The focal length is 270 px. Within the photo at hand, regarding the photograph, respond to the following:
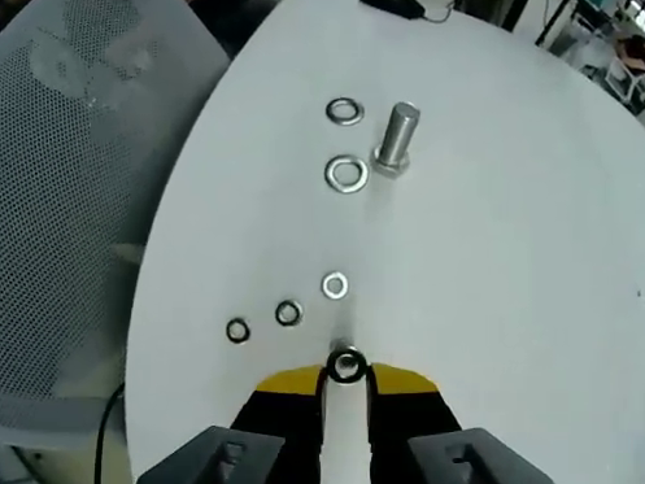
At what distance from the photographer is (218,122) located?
246mm

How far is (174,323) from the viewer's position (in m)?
0.192

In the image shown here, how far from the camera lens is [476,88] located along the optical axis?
260 mm

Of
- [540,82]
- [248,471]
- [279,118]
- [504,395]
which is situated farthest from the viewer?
[540,82]

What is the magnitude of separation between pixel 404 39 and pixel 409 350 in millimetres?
374

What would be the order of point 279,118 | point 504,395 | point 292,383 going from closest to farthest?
point 292,383, point 504,395, point 279,118

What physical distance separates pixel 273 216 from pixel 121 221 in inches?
6.22

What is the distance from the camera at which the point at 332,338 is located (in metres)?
0.188

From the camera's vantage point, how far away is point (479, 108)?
24.9cm

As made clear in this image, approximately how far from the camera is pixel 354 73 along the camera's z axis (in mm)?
263

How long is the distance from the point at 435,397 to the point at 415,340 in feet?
0.376

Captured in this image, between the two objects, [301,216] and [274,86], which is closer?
[301,216]

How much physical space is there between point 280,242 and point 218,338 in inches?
3.49

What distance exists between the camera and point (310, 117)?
244mm

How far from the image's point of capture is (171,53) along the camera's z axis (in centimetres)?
21.1

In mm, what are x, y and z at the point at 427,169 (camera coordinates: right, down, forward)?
(92, -65, 225)

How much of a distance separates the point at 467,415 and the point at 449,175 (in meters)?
0.208

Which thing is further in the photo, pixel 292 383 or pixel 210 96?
pixel 210 96

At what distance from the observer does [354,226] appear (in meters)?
0.211

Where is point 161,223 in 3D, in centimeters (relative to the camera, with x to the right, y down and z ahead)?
(-14.5, -1.7, 21.7)

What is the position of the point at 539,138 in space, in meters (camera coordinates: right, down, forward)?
(0.262, -0.129, 0.240)

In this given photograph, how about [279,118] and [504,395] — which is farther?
[279,118]

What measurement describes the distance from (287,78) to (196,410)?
0.331 meters
